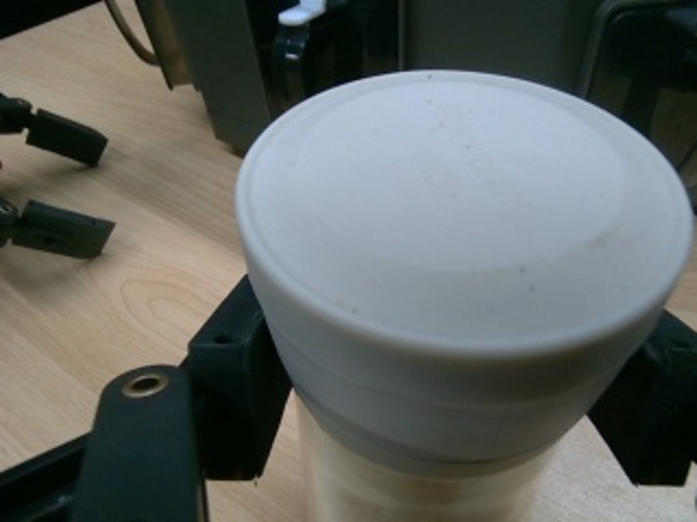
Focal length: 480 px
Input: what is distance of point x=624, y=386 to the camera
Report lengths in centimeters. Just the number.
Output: 7.2
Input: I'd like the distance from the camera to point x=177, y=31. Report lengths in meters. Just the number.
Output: 0.234
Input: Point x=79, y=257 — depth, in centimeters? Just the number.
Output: 22.1
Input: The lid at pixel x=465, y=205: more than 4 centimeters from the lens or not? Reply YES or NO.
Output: YES
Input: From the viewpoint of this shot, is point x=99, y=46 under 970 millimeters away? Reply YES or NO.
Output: YES
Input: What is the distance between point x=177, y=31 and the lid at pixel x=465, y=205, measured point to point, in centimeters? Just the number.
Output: 22.4
